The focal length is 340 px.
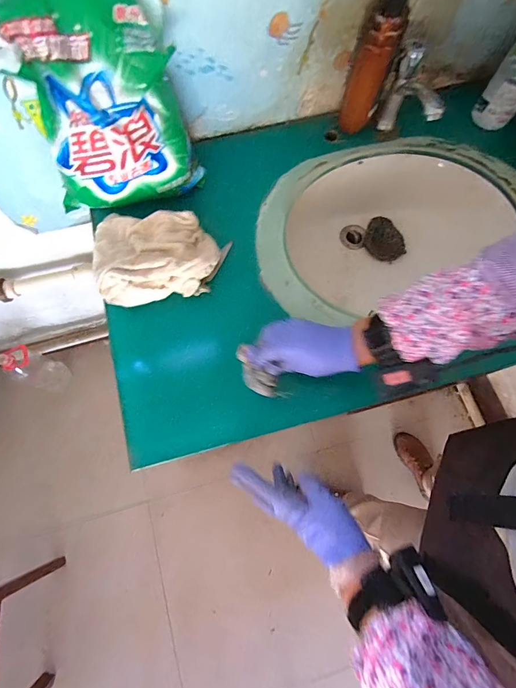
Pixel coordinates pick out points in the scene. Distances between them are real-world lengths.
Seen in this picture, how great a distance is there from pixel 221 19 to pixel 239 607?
56.17 inches

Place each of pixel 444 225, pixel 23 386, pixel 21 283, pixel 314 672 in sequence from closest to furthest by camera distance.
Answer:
1. pixel 444 225
2. pixel 21 283
3. pixel 314 672
4. pixel 23 386

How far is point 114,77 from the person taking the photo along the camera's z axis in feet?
1.340

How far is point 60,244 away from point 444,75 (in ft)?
2.838

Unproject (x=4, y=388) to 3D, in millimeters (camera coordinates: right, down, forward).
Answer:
(-926, 164, 1201)

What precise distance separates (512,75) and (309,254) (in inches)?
16.53

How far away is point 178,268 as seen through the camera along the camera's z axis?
480mm

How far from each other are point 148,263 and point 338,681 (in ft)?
4.481

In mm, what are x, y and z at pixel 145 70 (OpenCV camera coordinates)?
(-142, -341, 420)

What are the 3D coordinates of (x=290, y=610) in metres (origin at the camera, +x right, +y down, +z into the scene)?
(0.102, 0.849, 1.093)

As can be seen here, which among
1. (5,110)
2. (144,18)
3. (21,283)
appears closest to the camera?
(144,18)

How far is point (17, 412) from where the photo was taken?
123.6 cm

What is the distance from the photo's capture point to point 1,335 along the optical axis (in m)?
1.039

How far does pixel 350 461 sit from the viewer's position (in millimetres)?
1177

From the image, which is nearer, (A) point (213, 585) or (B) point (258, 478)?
(B) point (258, 478)

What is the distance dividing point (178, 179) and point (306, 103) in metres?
0.279

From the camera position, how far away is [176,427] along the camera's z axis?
0.469 metres

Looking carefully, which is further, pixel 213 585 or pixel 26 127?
pixel 213 585

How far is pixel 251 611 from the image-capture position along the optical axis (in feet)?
3.573

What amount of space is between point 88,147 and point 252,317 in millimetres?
325

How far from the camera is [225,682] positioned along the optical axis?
1063 mm

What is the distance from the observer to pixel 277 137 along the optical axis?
2.083 feet

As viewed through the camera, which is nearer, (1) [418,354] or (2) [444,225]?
(1) [418,354]
